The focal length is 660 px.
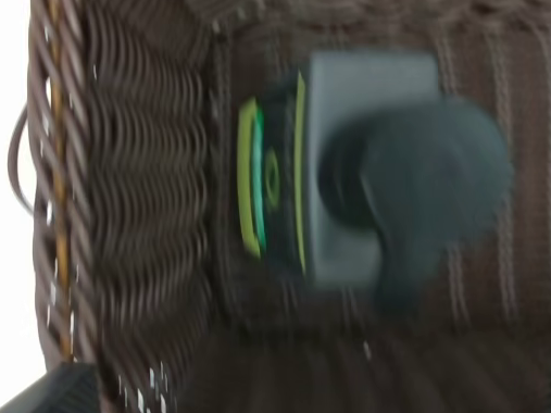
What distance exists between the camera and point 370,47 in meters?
0.26

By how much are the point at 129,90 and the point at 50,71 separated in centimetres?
3.2

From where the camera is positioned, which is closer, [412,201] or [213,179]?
[412,201]

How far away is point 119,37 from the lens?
7.94 inches

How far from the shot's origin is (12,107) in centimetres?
26.2

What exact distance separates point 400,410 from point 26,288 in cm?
15.5

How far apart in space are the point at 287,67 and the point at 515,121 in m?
0.09

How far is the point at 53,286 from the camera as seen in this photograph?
0.583 ft

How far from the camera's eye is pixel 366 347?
0.24 meters

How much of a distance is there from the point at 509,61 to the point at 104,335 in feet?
0.61

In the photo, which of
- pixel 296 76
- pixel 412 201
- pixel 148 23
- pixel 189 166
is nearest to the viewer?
pixel 412 201

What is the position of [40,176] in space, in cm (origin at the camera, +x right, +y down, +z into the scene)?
(-6.2, -0.8, 17.8)

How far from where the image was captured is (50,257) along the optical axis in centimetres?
17.8

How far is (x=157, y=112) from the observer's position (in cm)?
22.7

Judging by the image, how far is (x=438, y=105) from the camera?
0.13 m

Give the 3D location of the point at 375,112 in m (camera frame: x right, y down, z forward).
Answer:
(0.024, -0.023, 0.161)

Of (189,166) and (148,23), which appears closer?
(148,23)
